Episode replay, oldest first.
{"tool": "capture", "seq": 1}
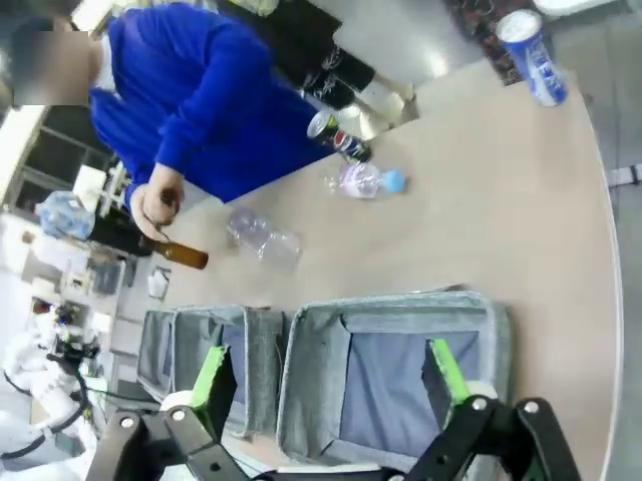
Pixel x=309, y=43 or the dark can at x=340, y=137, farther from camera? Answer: pixel x=309, y=43
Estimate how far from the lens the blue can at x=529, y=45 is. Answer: 31 centimeters
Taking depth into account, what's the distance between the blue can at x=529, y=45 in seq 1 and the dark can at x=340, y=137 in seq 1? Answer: 33 centimeters
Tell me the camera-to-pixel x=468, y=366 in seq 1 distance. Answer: 38 centimeters
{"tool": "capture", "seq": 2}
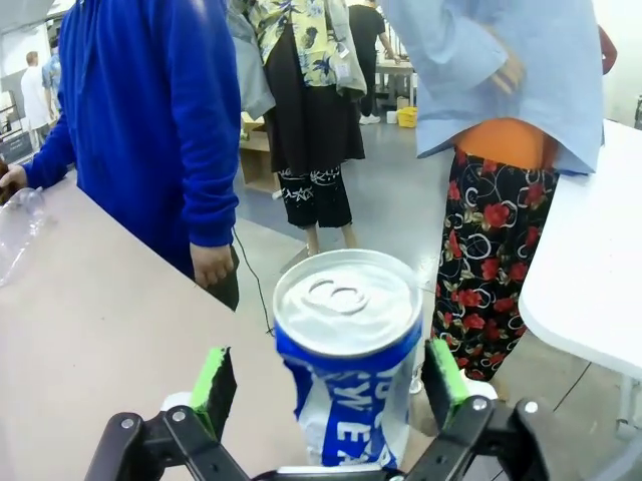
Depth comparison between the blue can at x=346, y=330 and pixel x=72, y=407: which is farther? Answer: pixel x=72, y=407
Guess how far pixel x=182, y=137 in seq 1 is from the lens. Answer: 62 centimeters
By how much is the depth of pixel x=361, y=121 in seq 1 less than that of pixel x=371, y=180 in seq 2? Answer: 64 centimeters
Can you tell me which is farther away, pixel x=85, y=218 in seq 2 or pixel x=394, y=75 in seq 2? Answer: pixel x=394, y=75 in seq 2
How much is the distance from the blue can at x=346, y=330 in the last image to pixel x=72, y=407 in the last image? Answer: 25 centimeters
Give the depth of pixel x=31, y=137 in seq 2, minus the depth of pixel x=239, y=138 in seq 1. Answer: 80 centimeters
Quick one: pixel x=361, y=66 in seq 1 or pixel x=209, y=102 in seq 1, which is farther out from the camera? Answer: pixel x=361, y=66 in seq 1
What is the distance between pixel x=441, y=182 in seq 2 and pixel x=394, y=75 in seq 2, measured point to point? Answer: 247 centimeters
